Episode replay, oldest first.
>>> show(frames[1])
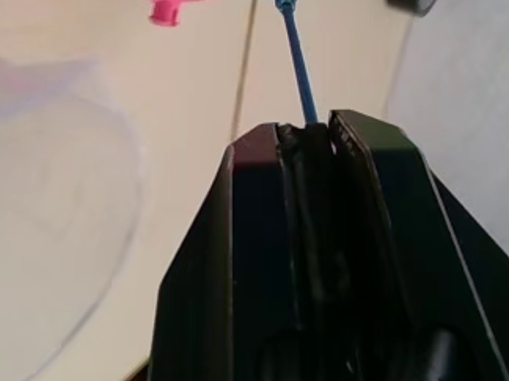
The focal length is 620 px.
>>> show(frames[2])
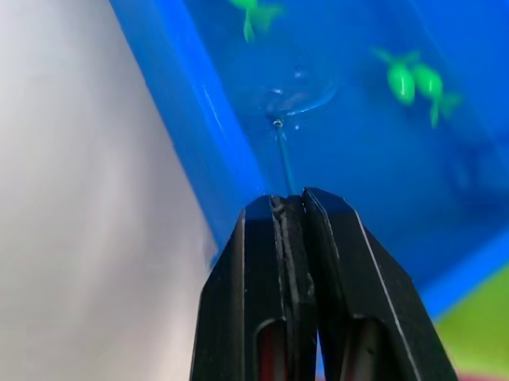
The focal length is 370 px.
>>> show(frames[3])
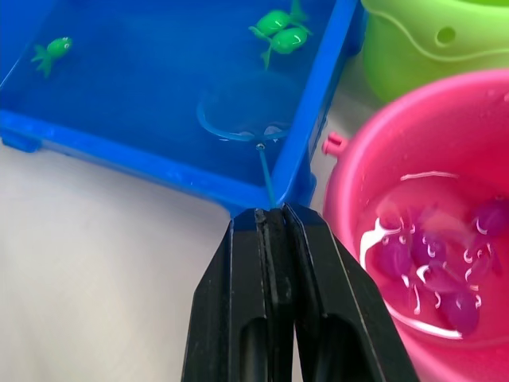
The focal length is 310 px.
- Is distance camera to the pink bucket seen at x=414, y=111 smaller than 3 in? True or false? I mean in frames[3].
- false
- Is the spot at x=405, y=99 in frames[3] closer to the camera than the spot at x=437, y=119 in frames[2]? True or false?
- true
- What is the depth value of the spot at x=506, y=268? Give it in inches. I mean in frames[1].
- about 2.6 in
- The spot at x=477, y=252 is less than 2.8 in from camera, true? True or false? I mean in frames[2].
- false
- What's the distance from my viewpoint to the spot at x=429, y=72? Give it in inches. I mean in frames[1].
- about 31.1 in
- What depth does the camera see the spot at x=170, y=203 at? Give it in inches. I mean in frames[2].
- about 6.8 in
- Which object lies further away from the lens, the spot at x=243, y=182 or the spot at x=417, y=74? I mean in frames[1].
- the spot at x=417, y=74
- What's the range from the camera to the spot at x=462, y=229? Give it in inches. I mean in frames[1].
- about 2.6 in
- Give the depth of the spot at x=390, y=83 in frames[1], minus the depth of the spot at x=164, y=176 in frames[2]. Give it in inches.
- 24.6 in
